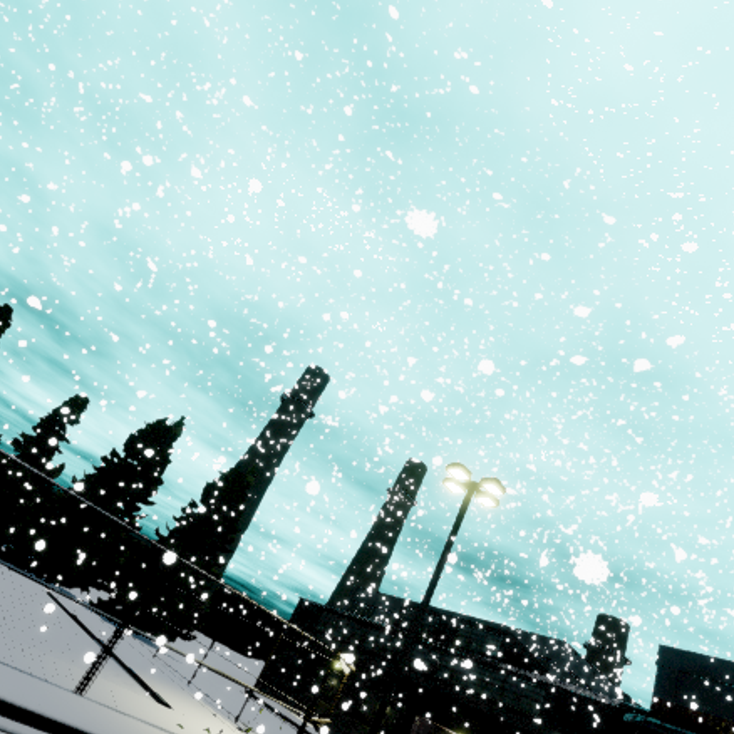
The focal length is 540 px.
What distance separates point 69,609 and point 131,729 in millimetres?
19123

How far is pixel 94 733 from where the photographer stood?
8.62 m

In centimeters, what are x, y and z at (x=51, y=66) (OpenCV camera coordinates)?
(-643, -618, 1169)

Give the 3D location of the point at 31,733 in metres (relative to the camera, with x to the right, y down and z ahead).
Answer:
(-4.81, 5.30, 7.91)

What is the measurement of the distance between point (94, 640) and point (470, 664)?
17214 millimetres

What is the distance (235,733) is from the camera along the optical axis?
15.9 m

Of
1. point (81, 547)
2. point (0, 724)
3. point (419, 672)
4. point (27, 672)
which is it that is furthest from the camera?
point (81, 547)

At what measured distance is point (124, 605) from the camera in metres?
34.0

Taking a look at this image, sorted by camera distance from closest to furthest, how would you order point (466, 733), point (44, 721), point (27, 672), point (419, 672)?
point (44, 721)
point (27, 672)
point (466, 733)
point (419, 672)

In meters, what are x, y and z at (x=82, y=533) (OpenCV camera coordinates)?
(-18.17, 10.82, 35.60)

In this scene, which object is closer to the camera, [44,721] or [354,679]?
[44,721]

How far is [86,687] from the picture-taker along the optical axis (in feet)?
37.9

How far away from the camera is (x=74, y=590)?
5082 centimetres

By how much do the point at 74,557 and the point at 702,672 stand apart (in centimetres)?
3728

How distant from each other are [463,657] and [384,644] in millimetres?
7414

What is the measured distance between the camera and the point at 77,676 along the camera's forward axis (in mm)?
12262

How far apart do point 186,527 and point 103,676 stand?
76.8 feet

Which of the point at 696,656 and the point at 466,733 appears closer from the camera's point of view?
the point at 696,656

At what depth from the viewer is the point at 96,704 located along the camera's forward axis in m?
10.6

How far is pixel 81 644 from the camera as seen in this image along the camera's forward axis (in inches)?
725

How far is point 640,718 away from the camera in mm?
23389

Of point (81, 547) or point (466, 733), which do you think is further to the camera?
point (81, 547)

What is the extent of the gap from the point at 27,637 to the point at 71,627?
7.60 m
